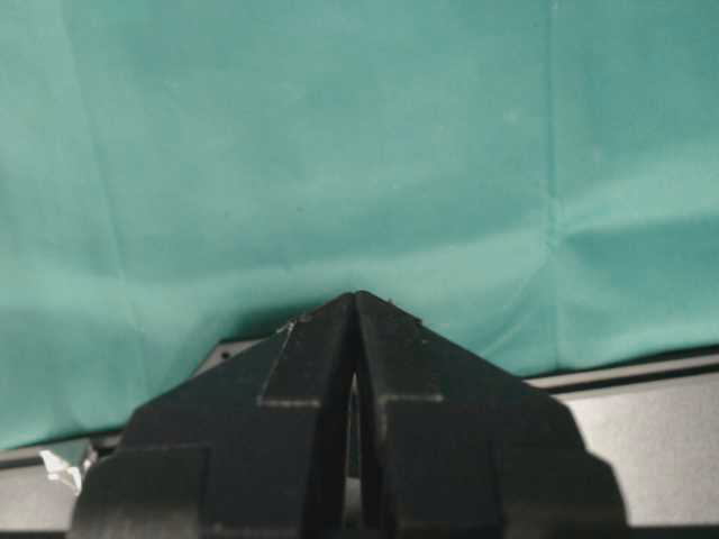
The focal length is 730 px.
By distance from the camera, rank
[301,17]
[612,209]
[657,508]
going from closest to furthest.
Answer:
[301,17], [612,209], [657,508]

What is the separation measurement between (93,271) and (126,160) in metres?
0.068

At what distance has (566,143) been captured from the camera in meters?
0.419

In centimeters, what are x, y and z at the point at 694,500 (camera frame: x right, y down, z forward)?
(25.2, 16.3, 54.0)

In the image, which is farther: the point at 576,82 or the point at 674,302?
the point at 674,302

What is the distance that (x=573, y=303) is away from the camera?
18.13 inches

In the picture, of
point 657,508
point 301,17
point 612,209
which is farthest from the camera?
point 657,508

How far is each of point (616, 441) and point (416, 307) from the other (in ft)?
0.604

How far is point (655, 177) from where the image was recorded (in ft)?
1.425

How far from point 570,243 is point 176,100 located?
0.243 m

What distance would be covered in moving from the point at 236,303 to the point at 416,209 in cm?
11.9

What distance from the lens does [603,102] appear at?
0.413 metres

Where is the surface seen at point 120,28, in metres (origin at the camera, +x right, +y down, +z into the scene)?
(-0.118, -0.127, 0.367)

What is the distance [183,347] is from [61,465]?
0.328 ft

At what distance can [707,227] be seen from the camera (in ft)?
1.482

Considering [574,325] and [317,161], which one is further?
[574,325]

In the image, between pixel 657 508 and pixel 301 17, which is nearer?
pixel 301 17

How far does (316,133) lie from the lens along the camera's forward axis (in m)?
0.399

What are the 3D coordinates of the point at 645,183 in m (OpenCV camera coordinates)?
(0.173, -0.058, 0.435)

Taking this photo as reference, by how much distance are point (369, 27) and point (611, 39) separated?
0.134m

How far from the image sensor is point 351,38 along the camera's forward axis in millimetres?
383

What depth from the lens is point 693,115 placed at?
42.2cm

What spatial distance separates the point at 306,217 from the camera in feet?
1.369
